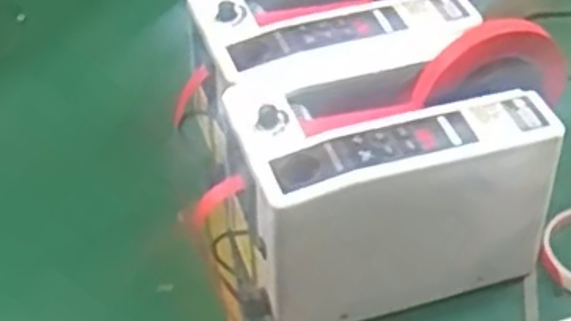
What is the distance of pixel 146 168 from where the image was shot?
187.3cm

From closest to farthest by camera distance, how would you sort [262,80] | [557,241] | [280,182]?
[280,182]
[262,80]
[557,241]

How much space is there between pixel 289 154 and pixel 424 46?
0.158 meters

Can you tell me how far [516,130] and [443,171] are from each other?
5.9 cm

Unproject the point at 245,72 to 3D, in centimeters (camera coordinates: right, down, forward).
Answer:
(-2.9, -6.5, 66.9)

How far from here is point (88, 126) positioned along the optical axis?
1.813m

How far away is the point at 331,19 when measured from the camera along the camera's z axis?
28.08 inches

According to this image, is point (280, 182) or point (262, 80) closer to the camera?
point (280, 182)

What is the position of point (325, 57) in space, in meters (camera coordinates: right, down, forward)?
(0.030, -0.077, 0.675)

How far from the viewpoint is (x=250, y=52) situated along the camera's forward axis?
0.684 meters

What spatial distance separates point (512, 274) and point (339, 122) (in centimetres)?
17.9

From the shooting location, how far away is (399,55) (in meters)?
0.684

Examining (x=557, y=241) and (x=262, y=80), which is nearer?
(x=262, y=80)

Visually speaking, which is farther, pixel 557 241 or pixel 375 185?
pixel 557 241

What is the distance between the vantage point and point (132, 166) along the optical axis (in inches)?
73.45

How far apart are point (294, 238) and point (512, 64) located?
0.205m

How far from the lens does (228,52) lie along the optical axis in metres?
0.689

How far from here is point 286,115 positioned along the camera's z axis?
2.052 ft

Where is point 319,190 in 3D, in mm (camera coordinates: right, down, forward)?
(22, 19, 578)

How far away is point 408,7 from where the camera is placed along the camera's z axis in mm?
722

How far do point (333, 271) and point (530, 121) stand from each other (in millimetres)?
169

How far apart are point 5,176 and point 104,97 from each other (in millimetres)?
245

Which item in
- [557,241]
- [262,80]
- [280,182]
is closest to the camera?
[280,182]
